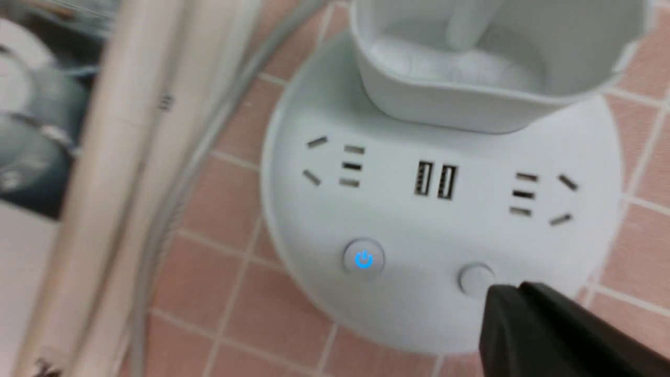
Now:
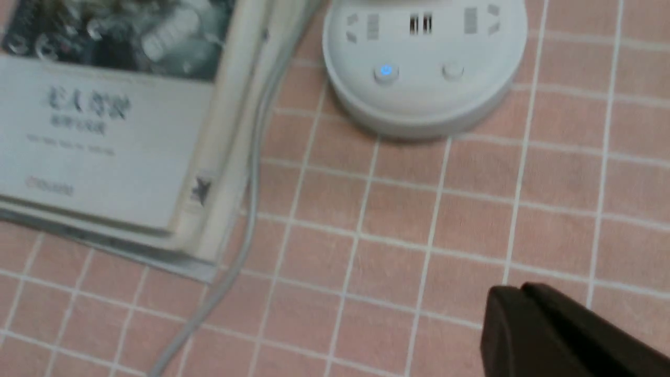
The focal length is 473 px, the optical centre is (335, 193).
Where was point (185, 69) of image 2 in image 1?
[10, 179]
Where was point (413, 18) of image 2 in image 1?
[425, 164]
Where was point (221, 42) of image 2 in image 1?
[73, 143]
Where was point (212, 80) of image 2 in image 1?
[57, 215]
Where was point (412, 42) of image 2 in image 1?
[417, 207]
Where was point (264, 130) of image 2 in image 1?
[159, 266]
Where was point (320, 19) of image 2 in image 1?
[266, 80]
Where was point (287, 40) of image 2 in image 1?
[206, 116]
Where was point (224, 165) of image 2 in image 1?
[87, 334]
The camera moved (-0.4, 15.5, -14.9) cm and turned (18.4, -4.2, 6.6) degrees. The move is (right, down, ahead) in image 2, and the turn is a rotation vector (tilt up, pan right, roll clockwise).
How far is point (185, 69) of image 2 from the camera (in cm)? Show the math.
Match in image 1: (10, 179)
Lens distortion: small
With the camera's turn undone = (10, 179) rotated by (-18.4, 4.2, -6.6) degrees = (52, 368)
Shift in y = 368 - 69 = 299 px
Pixels from centre = 368 - 193 = 175 px
Depth = (focal length × move down - pixels from centre × move ahead) / shift = (473 × 15.5 - 175 × (-14.9)) / 299 = (7331.5 - (-2607.5)) / 299 = 9939 / 299 = 33.2 cm
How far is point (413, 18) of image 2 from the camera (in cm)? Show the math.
Match in image 1: (425, 164)
Lens distortion: small
With the camera's turn undone = (425, 164) rotated by (-18.4, 4.2, -6.6) degrees = (470, 306)
Shift in y = 306 - 18 = 288 px
Pixels from centre = 306 - 193 = 113 px
Depth = (focal length × move down - pixels from centre × move ahead) / shift = (473 × 15.5 - 113 × (-14.9)) / 288 = (7331.5 - (-1683.7)) / 288 = 9015.2 / 288 = 31.3 cm
